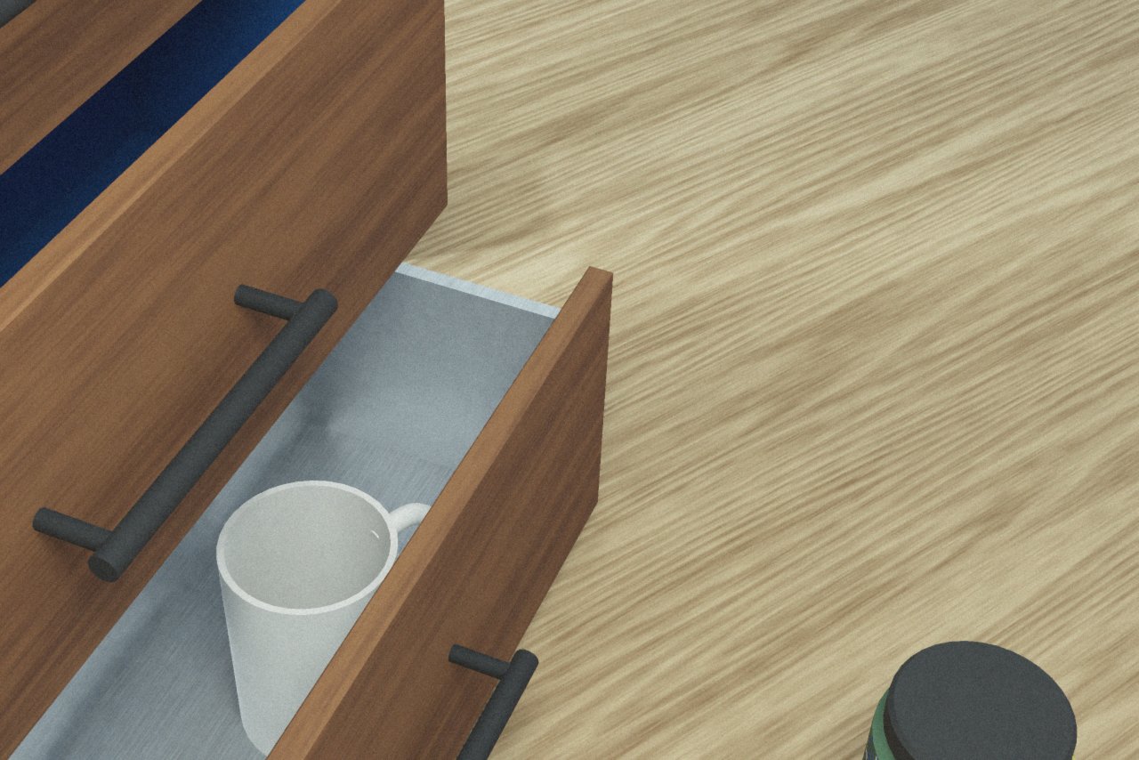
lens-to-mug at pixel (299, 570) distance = 778 millimetres.
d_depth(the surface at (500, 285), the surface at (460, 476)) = 349 millimetres.
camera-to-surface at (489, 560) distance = 732 millimetres.
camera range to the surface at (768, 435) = 947 millimetres.
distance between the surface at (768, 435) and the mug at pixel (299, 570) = 294 millimetres.
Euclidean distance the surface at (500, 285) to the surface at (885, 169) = 286 millimetres.
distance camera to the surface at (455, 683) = 736 millimetres.
